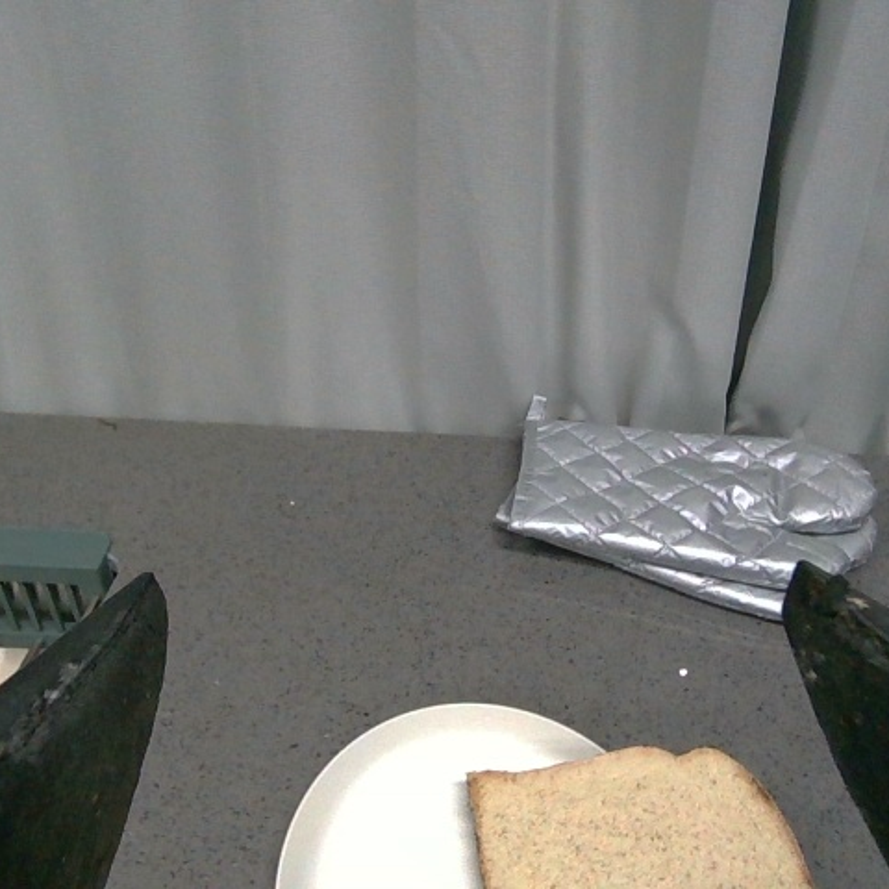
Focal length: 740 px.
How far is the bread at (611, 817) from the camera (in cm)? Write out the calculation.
Physical size ~ 13.8 cm
Edge pixels: (475, 817), (782, 817)
Size in pixels = 782 - 475 = 307 px
Distance = focal length * physical size / size in pixels = 740 * 13.8 / 307 = 33.3 cm
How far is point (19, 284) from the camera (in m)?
0.61
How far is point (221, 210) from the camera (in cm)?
57.1
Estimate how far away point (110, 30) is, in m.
0.51
